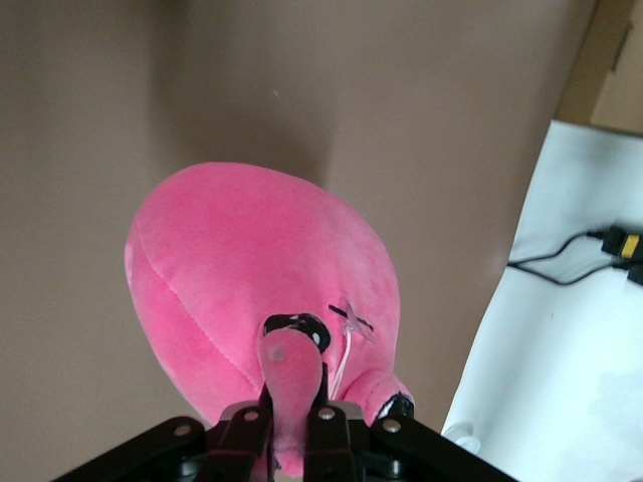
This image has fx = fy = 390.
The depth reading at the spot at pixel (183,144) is 41.8 cm.
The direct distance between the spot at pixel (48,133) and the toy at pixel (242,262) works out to 31.7 cm.
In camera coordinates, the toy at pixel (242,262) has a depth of 21.1 cm.
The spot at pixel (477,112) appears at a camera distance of 47.0 cm.
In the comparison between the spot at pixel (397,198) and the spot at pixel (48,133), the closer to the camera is the spot at pixel (48,133).
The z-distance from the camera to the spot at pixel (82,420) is 51.3 cm.
